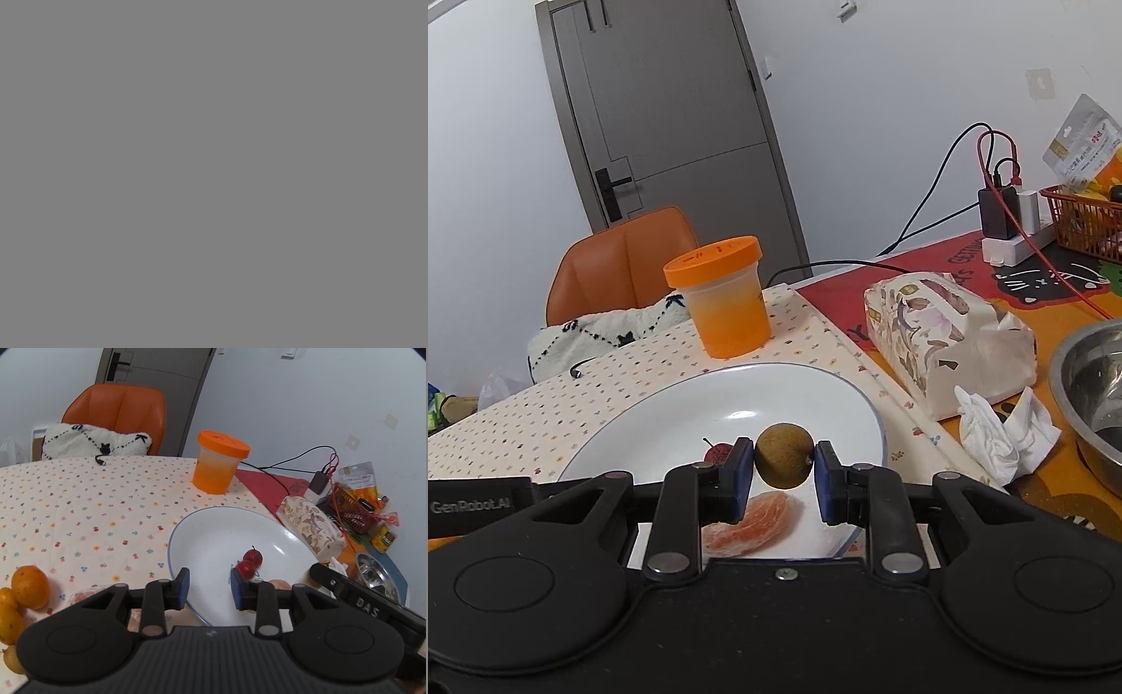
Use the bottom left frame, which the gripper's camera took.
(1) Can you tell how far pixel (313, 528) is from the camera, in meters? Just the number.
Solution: 0.310
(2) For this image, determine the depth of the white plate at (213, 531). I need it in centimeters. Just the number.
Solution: 26.3
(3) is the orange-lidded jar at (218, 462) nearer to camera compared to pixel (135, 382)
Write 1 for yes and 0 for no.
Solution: 1
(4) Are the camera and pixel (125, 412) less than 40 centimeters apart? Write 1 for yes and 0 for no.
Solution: 0
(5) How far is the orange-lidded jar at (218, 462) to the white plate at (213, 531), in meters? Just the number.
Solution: 0.148
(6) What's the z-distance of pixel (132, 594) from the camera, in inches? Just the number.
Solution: 3.7
